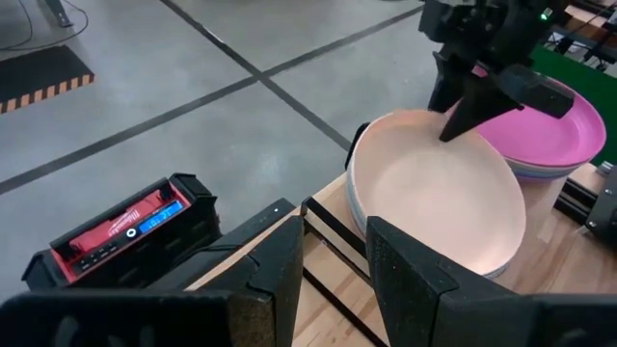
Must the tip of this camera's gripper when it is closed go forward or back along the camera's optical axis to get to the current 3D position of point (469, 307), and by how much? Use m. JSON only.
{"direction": "back", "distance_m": 0.059}

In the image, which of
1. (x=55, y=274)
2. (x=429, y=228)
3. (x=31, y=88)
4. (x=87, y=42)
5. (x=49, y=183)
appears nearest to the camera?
(x=429, y=228)

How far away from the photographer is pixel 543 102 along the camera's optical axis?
0.243 metres

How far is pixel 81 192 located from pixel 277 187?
2.961 ft

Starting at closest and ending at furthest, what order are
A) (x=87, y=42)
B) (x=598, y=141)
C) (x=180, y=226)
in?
(x=598, y=141) → (x=180, y=226) → (x=87, y=42)

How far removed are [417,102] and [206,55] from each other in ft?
5.019

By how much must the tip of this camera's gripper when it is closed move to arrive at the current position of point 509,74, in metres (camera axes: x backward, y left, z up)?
(-0.140, -0.151, 0.101)

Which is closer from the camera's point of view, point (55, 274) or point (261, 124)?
point (55, 274)

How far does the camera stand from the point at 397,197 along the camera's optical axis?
32.0cm

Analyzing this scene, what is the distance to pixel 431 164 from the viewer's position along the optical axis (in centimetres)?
34.7

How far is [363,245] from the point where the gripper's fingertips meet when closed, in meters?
0.188

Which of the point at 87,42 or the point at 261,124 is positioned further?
the point at 87,42

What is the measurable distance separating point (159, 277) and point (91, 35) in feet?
6.730

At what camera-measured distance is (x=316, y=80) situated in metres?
2.181

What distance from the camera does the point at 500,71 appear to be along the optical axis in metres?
0.279

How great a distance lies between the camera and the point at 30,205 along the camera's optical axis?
1361 millimetres

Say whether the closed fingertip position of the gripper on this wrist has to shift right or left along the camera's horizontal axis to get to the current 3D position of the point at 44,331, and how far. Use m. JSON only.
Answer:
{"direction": "left", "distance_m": 0.040}

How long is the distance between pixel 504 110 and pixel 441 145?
2.85 inches

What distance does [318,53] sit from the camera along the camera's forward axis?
240.4 centimetres

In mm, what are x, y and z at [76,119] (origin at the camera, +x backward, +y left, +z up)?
(-1711, 1295, 317)

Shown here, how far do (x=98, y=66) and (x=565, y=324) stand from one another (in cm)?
253.8

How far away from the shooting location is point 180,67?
2100 mm

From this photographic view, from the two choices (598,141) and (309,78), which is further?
(309,78)

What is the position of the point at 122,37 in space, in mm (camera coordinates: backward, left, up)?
(-2241, 1360, 1009)

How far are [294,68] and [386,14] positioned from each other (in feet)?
4.447

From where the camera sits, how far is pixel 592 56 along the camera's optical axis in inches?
48.10

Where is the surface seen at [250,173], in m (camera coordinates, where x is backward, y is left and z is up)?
(-1.594, 0.307, 0.011)
